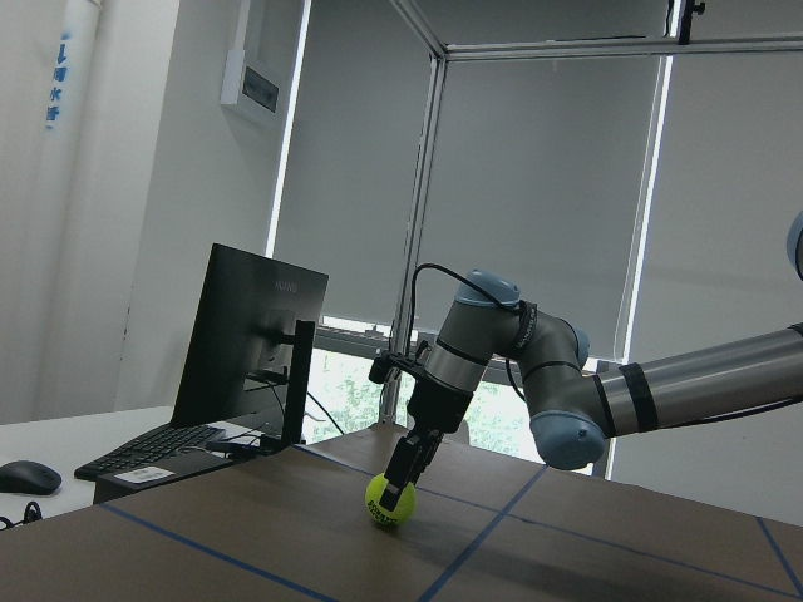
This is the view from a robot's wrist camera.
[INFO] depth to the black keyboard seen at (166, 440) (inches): 49.3
